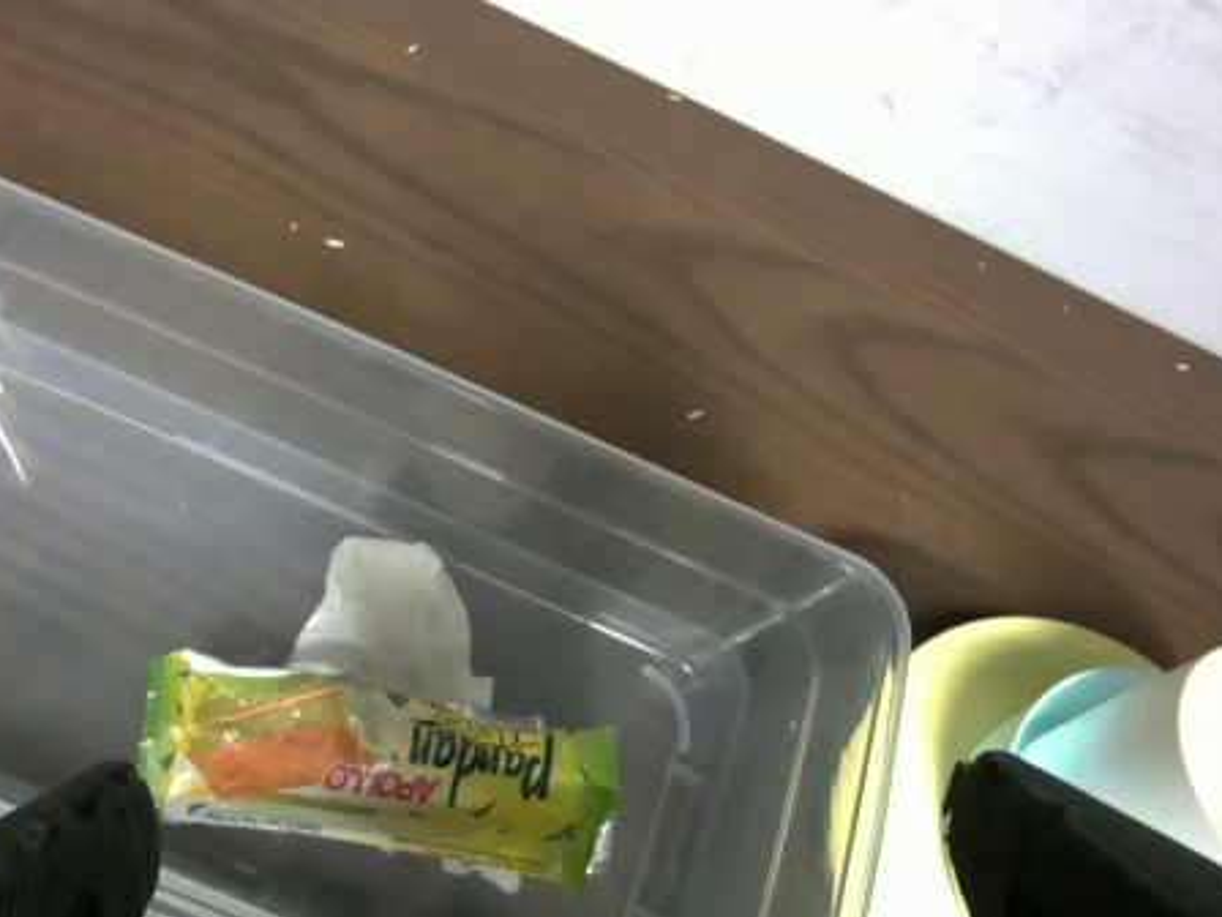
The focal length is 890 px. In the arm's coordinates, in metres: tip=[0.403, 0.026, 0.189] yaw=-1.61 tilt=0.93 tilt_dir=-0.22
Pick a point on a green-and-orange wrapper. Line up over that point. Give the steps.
Green-and-orange wrapper: at (287, 751)
Where the gripper would land: (386, 875)
Error right in the picture: about -0.032 m
Error up in the picture: about 0.030 m
Picture right, in the arm's axes = (cos(yaw), sin(yaw)) = (cos(-1.61), sin(-1.61)) = (-0.039, -0.999)
Picture up, in the arm's axes = (-sin(yaw), cos(yaw)) = (0.999, -0.039)
Move = error right * picture right + error up * picture up = -0.032 * (-0.039, -0.999) + 0.030 * (0.999, -0.039) = (0.031, 0.031) m
Target = tip + move = (0.403, 0.026) + (0.031, 0.031) = (0.434, 0.057) m
Length of the move = sqrt(0.031^2 + 0.031^2) = 0.044 m
Already lined up (within 0.02 m)? 0.044 >= 0.02, so no
